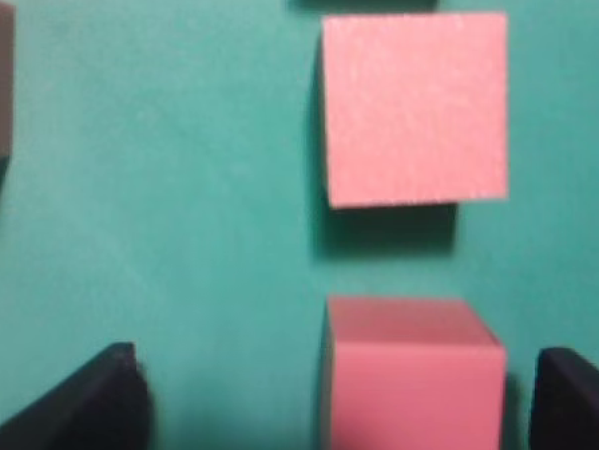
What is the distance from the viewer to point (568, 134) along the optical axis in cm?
13.2

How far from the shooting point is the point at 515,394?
143 millimetres

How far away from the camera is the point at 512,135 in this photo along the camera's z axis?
0.434 feet

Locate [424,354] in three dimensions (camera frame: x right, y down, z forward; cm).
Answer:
(2.1, 2.2, 11.0)

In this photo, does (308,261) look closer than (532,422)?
No

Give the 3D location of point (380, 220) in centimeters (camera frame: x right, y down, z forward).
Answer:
(1.7, -0.1, 13.6)

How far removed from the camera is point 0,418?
0.468 ft

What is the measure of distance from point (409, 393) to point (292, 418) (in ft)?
0.128

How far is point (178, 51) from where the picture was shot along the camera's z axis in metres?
0.129

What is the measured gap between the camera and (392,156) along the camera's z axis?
0.102 m

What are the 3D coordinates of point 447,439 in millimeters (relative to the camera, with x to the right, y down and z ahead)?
(26, 37, 114)

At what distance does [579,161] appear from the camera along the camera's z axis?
5.25 inches

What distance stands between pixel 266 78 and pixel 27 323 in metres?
0.069

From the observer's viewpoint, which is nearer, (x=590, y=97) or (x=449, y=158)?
(x=449, y=158)

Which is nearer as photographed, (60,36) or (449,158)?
(449,158)

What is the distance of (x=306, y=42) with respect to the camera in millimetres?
129

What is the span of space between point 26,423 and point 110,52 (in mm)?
71

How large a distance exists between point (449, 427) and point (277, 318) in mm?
43

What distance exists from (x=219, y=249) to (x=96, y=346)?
3.2 centimetres

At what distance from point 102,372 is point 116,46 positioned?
0.206 feet

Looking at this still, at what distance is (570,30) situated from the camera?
129 mm
